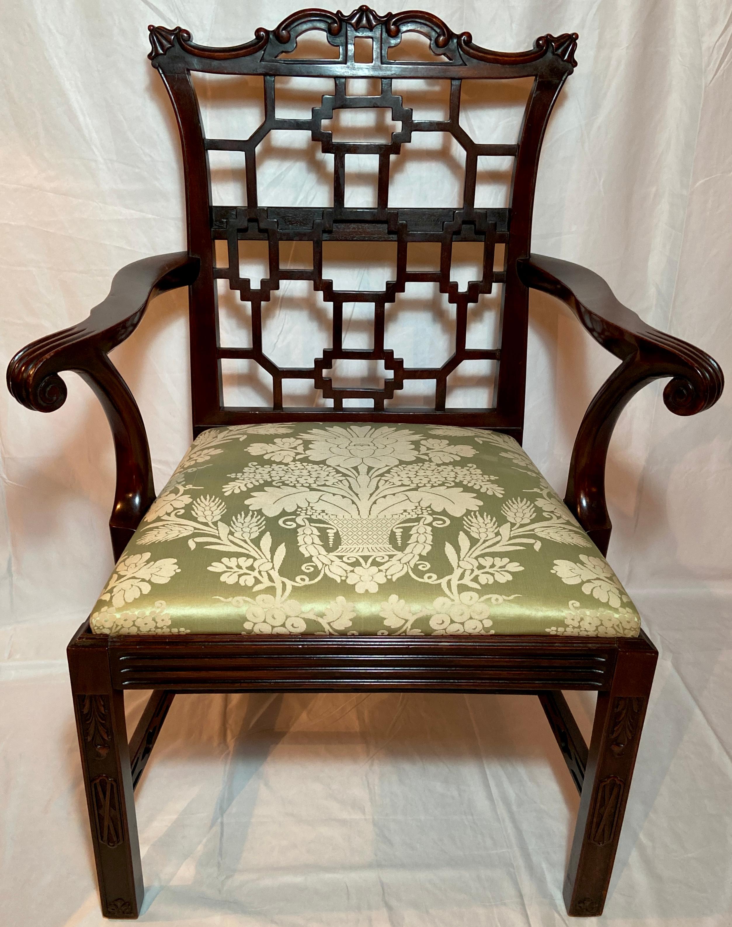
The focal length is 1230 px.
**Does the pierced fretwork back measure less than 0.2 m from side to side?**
nope

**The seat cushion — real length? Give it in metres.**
0.50 m

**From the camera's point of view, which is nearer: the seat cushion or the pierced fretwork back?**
the seat cushion

